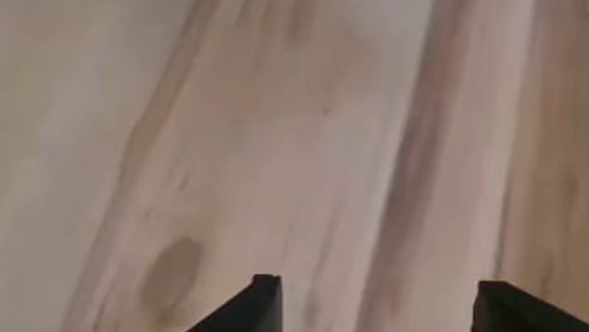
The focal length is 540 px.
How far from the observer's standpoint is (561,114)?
21.2cm

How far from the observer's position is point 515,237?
0.190 m

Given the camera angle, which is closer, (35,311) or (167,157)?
(35,311)

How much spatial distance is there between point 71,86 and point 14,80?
0.022 meters

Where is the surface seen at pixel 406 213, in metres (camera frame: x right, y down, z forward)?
(0.042, 0.018, 0.194)

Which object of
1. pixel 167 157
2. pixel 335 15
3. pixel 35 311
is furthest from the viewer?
pixel 335 15

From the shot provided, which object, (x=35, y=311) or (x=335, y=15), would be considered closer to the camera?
(x=35, y=311)

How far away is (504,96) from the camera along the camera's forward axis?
0.706 ft

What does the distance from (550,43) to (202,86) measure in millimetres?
149

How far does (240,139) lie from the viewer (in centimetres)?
20.6

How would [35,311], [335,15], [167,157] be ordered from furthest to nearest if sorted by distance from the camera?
1. [335,15]
2. [167,157]
3. [35,311]

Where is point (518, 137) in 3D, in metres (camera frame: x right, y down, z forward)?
(0.090, -0.011, 0.207)

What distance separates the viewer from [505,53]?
8.82 inches

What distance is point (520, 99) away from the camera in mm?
215

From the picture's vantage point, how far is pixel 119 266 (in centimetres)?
18.5

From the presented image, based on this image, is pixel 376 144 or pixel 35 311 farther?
pixel 376 144

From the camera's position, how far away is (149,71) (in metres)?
0.217

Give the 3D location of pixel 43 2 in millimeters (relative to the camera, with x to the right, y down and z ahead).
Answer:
(-102, -66, 230)

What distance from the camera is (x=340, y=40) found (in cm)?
22.5

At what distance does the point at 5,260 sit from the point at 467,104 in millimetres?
179

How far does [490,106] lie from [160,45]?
0.444 feet

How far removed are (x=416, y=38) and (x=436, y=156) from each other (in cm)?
5.5
